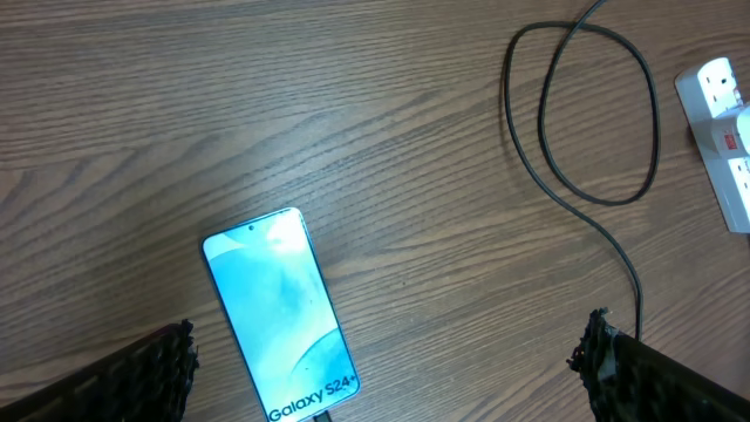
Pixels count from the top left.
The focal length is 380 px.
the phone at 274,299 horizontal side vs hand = left
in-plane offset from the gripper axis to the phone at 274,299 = 7.5 cm to the left / 11.1 cm down
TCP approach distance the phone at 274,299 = 15.5 cm
